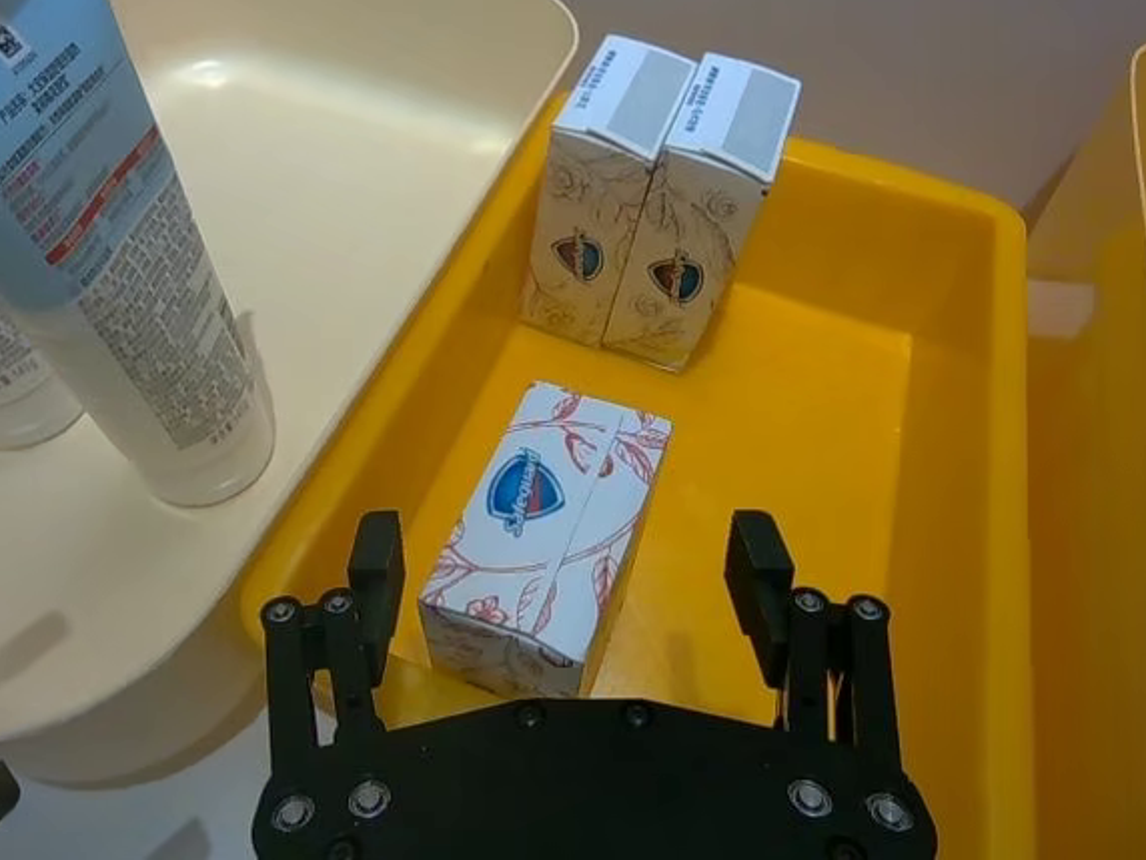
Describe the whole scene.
A black gripper with two open fingers reaches over a yellow plastic bin, where one Safeguard box lies near the fingers and two more stand side by side at the far end. To the left, a cream-coloured tray holds clear bottles, one of them with a blue and white printed label. Part of another yellow container is visible at the right edge.

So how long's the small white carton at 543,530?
0.069 m.

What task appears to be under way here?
The gripper seems to be picking up or placing a Safeguard box in the yellow bin.

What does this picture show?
A black two-fingered gripper is held over a yellow bin containing Safeguard boxes, next to a cream-coloured tray with clear bottles in it.

